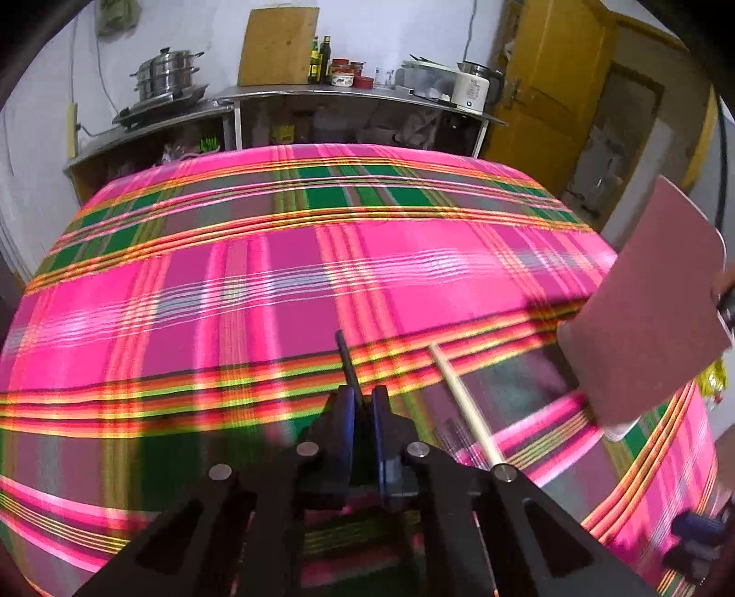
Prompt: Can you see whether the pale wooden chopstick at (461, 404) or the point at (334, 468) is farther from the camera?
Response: The pale wooden chopstick at (461, 404).

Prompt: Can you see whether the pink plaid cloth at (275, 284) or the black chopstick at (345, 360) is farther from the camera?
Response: The pink plaid cloth.

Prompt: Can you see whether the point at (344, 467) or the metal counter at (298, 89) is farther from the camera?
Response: The metal counter at (298, 89).

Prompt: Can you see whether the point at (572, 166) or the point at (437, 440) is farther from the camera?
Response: The point at (572, 166).

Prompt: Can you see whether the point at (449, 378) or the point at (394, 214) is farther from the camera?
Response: The point at (394, 214).

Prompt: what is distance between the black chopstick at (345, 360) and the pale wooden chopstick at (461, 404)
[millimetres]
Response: Approx. 62 millimetres.

